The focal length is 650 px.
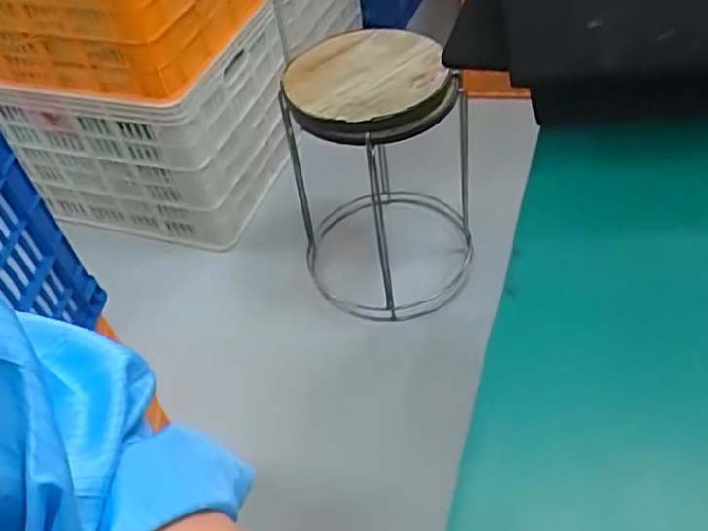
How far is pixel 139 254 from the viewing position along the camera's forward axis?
5.231ft

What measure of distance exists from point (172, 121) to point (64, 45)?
0.234 meters

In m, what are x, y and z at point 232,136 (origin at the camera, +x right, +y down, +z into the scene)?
(-0.267, -0.284, 1.435)

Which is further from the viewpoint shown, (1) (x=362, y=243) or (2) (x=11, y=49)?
(1) (x=362, y=243)

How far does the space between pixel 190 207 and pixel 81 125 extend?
0.874 feet

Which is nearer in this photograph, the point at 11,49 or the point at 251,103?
the point at 11,49

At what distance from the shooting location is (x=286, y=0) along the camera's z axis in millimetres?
1497

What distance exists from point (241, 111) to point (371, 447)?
827 mm

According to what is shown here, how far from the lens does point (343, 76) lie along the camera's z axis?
1.102 meters

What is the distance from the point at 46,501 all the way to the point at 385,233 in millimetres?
1273

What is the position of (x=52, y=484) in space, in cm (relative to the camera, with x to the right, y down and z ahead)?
(-10.4, 7.5, 22.4)

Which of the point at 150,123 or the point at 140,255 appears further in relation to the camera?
the point at 140,255

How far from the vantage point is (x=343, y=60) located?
111.8 centimetres

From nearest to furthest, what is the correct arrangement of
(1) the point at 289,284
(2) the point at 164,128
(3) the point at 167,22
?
(3) the point at 167,22 → (2) the point at 164,128 → (1) the point at 289,284

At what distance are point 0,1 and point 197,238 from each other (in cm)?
59.0

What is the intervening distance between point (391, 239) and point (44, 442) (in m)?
1.267

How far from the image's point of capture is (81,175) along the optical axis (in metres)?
1.439

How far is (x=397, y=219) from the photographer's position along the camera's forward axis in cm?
147.9

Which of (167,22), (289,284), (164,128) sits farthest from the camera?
(289,284)

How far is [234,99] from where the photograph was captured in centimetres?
142.4

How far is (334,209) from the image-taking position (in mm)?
1509

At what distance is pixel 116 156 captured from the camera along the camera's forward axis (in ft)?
4.420

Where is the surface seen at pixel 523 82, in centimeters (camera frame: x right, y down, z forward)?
(12.2, -13.2, 46.9)
